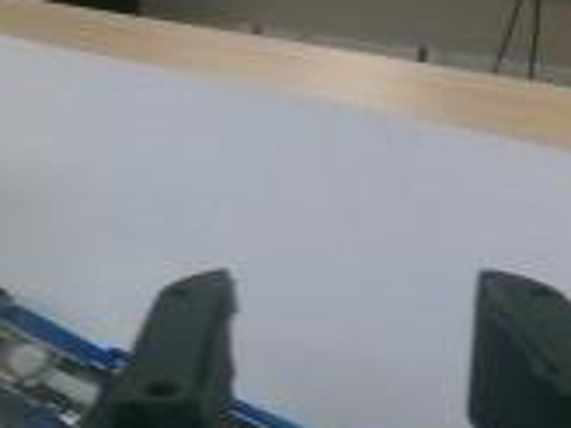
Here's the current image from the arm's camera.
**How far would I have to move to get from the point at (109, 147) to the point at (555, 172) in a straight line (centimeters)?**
I'd say 17.2 centimeters.

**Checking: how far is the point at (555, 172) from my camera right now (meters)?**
Approximately 0.274 meters.

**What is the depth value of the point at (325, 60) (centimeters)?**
42.5 centimeters from the camera.

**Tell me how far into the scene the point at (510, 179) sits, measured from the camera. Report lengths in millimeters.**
It's roughly 272 millimeters from the lens.

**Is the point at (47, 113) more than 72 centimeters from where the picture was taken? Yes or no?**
No

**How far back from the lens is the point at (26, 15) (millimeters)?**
The camera is 513 millimeters from the point at (26, 15).

